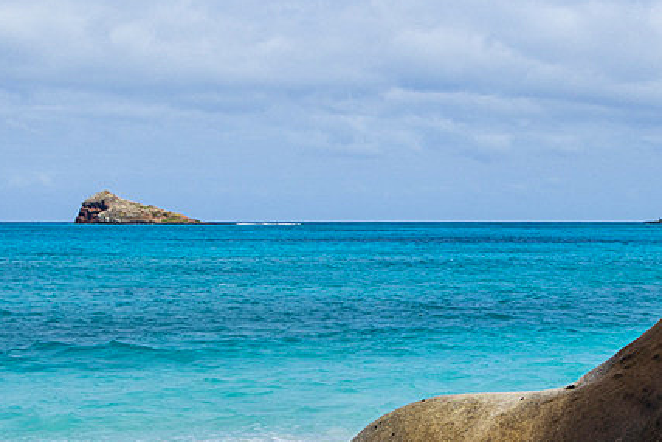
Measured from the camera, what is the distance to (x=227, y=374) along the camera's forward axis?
17318 mm

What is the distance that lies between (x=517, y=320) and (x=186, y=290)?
1421 centimetres

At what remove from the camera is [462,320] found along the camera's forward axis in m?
27.2

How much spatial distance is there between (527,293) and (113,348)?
19.1 m

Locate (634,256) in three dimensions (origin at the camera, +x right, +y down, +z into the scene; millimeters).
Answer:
(19799, 2229, 72455)

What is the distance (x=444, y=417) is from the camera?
18.7 feet

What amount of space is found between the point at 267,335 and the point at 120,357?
424 centimetres

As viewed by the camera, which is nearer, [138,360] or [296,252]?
[138,360]

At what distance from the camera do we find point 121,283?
42.2 meters

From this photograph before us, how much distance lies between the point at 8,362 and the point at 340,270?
34.0m

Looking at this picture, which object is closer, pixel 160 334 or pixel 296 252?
pixel 160 334

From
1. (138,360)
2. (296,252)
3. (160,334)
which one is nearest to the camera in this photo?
(138,360)

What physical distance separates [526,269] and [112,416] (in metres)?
43.6

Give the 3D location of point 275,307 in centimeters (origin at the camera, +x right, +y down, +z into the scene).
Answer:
(-148, 234, 3071)

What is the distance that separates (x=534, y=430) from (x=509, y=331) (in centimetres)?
1948

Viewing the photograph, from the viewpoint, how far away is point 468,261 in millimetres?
64440

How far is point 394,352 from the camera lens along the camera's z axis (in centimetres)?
2036

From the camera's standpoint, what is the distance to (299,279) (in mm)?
44861

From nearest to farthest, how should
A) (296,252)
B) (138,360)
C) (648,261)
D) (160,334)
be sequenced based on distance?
(138,360), (160,334), (648,261), (296,252)

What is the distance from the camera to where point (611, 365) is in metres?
5.58

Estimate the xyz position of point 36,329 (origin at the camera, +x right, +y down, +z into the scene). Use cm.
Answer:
(-615, 232, 2467)

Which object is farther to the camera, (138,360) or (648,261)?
(648,261)

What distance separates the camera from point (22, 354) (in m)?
20.3
